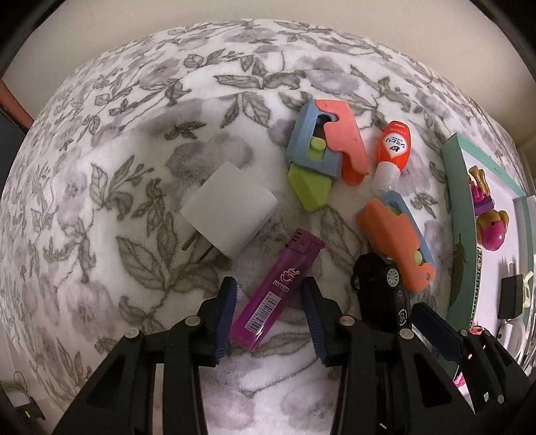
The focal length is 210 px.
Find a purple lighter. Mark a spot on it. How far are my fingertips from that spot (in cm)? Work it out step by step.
Where the fingertips would meet: pixel (266, 283), depth ≈ 13.1 cm
Purple lighter: pixel (277, 291), depth ≈ 11.5 cm
Forward = object depth - fingertip depth = 11.5 - 13.1 = -1.6 cm
Right of the fingertips ≈ 0.6 cm
Down from the fingertips ≈ 0.1 cm
Distance = √(forward² + right² + down²) = √((-1.6)² + 0.6² + 0.1²) = 1.7 cm
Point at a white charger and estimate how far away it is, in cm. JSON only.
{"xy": [231, 214], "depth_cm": 10.9}
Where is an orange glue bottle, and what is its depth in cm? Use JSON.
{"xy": [394, 150], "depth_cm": 12.7}
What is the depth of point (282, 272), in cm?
11.8
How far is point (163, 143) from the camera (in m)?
0.150
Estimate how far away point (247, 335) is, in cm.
10.8
